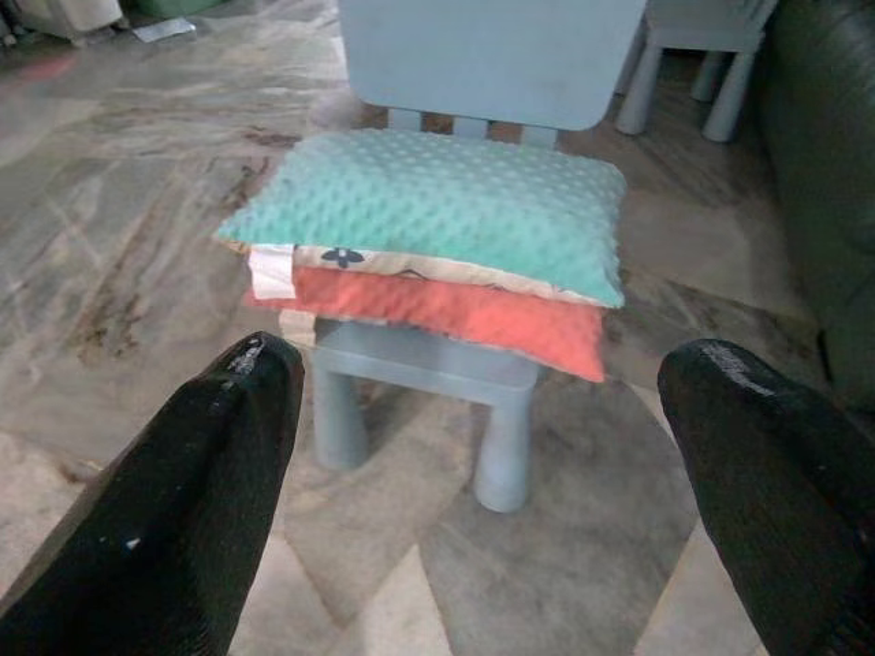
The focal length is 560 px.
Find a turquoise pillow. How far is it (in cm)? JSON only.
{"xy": [524, 211], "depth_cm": 58.2}
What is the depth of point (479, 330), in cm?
62.8
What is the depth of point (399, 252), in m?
0.590
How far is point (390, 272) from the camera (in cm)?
61.4
